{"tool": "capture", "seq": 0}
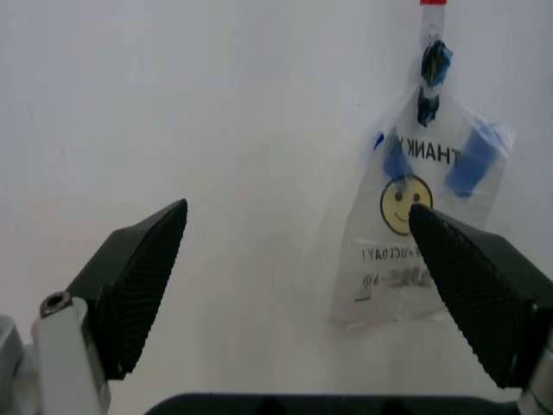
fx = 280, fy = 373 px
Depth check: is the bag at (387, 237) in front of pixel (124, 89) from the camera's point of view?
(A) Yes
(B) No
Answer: (B) No
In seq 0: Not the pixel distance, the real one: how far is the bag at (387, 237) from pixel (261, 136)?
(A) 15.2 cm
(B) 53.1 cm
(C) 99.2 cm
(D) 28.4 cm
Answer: (D) 28.4 cm
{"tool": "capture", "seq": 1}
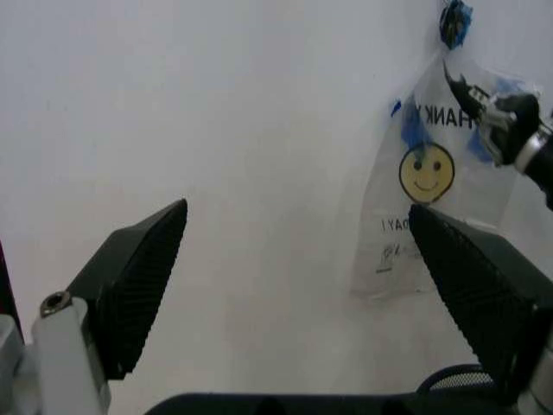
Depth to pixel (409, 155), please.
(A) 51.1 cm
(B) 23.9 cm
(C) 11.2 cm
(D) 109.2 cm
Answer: (A) 51.1 cm
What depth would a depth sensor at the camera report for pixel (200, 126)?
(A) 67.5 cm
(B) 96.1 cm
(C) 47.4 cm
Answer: (C) 47.4 cm
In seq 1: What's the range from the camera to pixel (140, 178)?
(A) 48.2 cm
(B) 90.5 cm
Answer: (A) 48.2 cm
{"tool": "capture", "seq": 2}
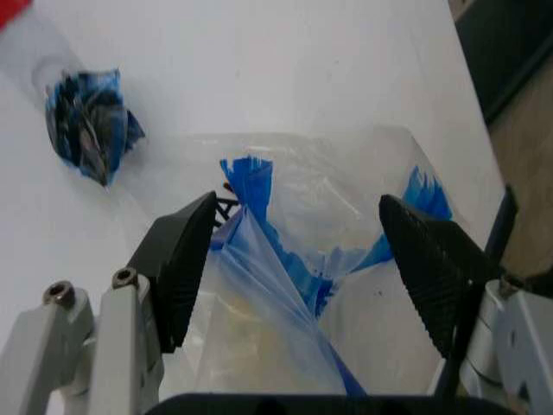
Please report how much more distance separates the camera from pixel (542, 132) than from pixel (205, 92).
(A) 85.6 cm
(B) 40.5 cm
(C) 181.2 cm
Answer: (B) 40.5 cm
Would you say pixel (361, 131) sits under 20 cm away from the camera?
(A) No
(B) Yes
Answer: (A) No
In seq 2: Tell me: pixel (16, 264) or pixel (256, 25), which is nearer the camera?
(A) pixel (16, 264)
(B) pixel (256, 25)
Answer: (A) pixel (16, 264)
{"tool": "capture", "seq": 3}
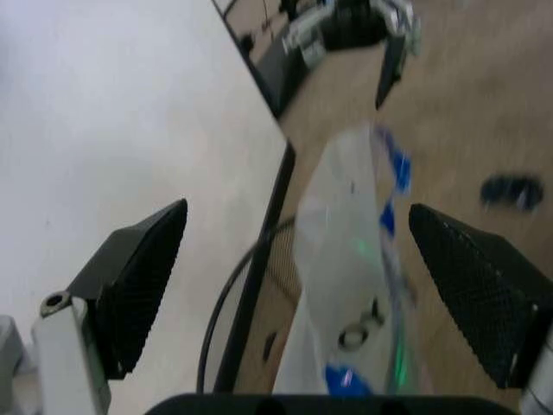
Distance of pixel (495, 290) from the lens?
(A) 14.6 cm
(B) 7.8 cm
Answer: (B) 7.8 cm
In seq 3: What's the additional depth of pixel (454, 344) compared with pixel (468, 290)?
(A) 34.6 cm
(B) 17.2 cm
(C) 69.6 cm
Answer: (A) 34.6 cm
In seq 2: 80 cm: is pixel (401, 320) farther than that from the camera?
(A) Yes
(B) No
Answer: (B) No
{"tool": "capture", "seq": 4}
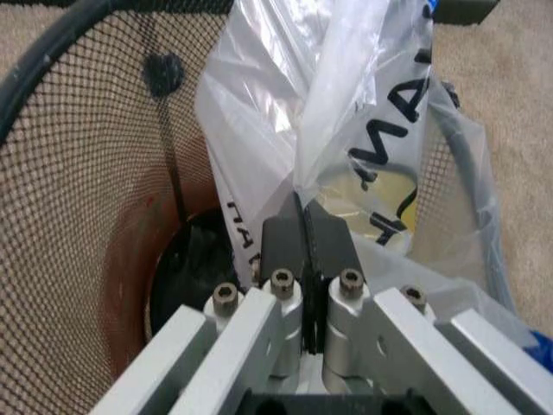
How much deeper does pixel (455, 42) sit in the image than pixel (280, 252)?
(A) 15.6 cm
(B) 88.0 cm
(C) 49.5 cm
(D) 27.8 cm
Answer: (C) 49.5 cm
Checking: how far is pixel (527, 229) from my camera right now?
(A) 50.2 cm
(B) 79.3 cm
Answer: (A) 50.2 cm
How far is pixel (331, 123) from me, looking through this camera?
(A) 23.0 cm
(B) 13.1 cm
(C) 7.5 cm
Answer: (B) 13.1 cm
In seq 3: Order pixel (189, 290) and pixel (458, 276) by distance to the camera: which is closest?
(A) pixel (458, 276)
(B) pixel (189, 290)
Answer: (A) pixel (458, 276)
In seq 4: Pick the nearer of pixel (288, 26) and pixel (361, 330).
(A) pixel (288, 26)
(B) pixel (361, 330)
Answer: (B) pixel (361, 330)
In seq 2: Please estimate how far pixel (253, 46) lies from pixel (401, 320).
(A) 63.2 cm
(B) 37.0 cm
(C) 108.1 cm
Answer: (B) 37.0 cm
